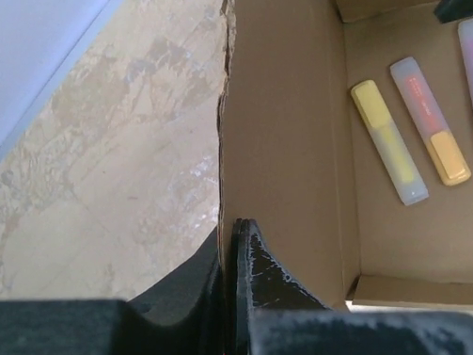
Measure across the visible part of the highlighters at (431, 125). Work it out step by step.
Real size ≈ 11.8 cm
Opposite edges: (400, 60), (459, 183)
Size in the image = √((459 − 400)² + (183 − 60)²) = 136 px
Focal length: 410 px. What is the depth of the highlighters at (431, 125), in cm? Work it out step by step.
Distance from the camera = focal length × real size / size in the image = 410 × 11.8 / 136 = 35.6 cm
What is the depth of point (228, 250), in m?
0.121
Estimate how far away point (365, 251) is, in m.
0.367
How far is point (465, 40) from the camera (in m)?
0.340
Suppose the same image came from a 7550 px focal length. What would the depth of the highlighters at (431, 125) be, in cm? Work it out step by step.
Distance from the camera = focal length × real size / size in the image = 7550 × 11.8 / 136 = 655.1 cm
